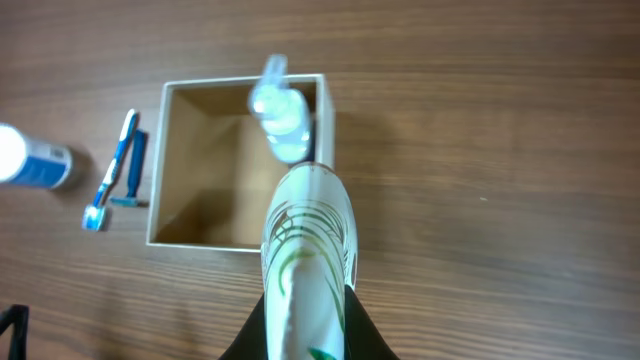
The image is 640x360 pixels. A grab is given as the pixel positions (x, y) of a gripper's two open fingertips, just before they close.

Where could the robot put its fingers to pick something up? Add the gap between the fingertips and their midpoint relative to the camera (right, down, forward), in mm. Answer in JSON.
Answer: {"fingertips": [[126, 213], [131, 188]], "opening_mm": 36, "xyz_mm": [-272, 32, 468]}

